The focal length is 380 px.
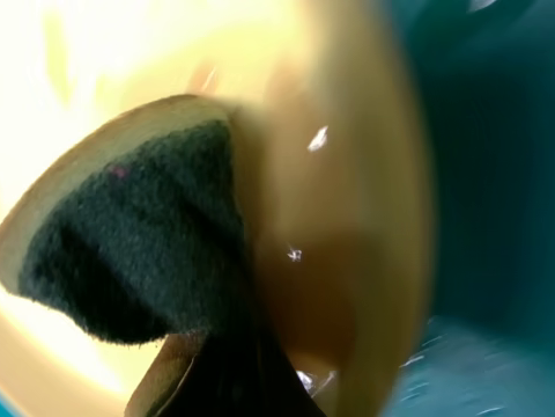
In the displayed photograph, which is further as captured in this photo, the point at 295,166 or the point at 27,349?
the point at 27,349

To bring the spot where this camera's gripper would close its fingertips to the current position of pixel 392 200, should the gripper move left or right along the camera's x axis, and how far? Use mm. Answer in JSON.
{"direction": "right", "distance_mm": 37}

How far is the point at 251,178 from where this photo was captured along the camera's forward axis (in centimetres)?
10.1

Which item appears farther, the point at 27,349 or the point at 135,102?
the point at 27,349

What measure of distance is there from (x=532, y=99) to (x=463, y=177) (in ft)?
0.062

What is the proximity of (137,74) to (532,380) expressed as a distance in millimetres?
122

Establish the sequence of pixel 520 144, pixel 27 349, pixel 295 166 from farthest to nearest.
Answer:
pixel 27 349, pixel 295 166, pixel 520 144

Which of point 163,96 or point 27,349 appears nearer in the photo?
point 163,96

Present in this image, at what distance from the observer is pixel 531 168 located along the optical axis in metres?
0.076

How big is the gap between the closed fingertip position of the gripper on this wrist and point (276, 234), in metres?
0.030

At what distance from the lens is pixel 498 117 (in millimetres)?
76

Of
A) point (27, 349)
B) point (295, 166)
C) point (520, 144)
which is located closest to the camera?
point (520, 144)

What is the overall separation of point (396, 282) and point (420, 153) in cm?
3.3

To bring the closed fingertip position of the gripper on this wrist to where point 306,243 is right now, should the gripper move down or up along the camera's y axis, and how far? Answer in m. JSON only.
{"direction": "up", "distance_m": 0.025}

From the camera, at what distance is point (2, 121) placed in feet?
0.390

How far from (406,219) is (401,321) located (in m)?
0.028

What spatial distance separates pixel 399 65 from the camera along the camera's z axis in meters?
0.081

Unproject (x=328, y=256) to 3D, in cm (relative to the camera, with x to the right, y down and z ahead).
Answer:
(1.3, 1.3, 10.2)

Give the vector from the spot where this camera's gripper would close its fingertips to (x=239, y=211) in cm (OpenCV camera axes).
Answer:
(-0.1, -3.4, 0.9)

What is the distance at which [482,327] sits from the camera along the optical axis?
0.291ft

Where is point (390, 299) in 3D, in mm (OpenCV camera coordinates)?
(29, 23, 100)

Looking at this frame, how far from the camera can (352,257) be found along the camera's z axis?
0.328 ft

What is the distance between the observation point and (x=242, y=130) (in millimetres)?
97

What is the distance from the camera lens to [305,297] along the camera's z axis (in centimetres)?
10.6

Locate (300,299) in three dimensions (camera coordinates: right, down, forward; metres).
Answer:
(0.006, 0.025, 0.106)

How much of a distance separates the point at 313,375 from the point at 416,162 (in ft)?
0.222

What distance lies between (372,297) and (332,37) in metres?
0.064
